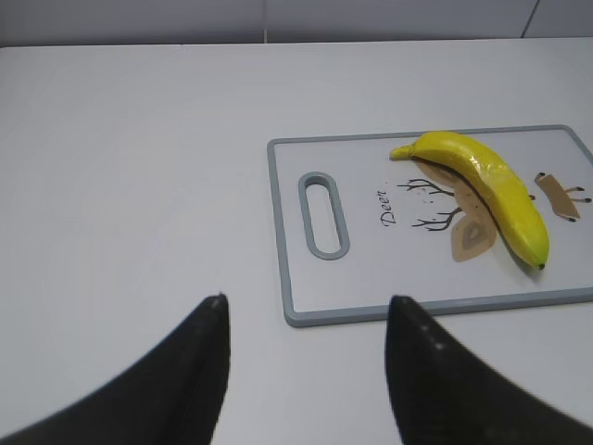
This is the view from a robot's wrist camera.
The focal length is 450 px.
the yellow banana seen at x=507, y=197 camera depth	17 inches
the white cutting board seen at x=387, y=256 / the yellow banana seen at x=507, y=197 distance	5 inches
